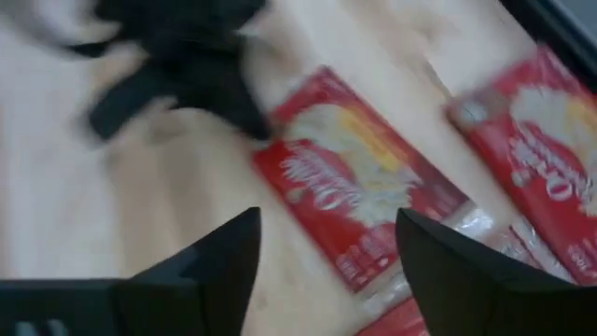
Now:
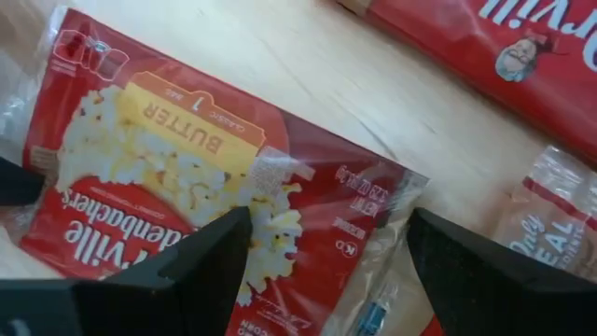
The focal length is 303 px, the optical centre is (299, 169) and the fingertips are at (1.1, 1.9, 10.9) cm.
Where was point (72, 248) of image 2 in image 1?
[285, 169]
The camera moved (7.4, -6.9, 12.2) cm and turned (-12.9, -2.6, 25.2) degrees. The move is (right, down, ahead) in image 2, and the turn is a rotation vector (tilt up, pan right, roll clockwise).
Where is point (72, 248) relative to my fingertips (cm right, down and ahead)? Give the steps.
In image 1: (285, 169)
Lens distortion: small
Corrected for the turn = (285, 169) rotated by (12.9, 2.6, -25.2) degrees = (285, 105)
Shift in x = 285 − 72 = 213 px
Pixels from centre = 285 − 299 = -14 px
Depth = (focal length × move right − pixels from centre × move ahead) ÷ shift = (303 × 7.4 − (-14) × 12.2) ÷ 213 = (2242.2 − (-170.8)) ÷ 213 = 2413 ÷ 213 = 11.3 cm
Right of the camera = (x − centre x) × depth ÷ focal length = (72 − 299) × 11.3 ÷ 303 = -8.5 cm
Down from the camera = (y − centre y) × depth ÷ focal length = (248 − 169) × 11.3 ÷ 303 = 2.9 cm
Offset = (right, down, depth) − fingertips = (-8.5, 2.9, 11.3) − (1.1, 1.9, 10.9) = (-9.6, 1.0, 0.4) cm
Would closing now pinch that exact spot? no
